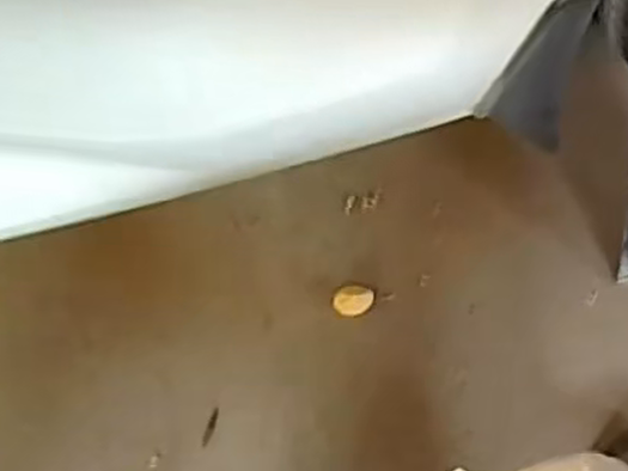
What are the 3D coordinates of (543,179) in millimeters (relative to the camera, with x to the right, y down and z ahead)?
(226, -55, 829)

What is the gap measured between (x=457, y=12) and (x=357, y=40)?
0.261ft

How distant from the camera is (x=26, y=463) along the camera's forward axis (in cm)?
85.9

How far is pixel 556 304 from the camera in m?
0.811

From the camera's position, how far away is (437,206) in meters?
0.857

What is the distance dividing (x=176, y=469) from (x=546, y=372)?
1.182ft

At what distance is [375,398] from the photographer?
2.711 ft

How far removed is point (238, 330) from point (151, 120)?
348 millimetres

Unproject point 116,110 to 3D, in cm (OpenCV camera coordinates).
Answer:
(-10.1, -6.5, 53.1)

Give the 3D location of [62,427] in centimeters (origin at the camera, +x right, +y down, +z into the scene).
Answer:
(-22.3, 18.3, 86.4)

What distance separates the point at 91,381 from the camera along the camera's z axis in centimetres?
87.0

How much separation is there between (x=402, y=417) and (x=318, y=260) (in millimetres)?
176

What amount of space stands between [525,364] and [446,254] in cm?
13.4

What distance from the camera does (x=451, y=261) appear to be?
84.4cm

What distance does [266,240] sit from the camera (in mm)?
870

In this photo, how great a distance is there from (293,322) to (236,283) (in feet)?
0.210

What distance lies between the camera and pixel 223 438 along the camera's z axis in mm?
844

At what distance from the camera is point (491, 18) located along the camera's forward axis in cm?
46.6
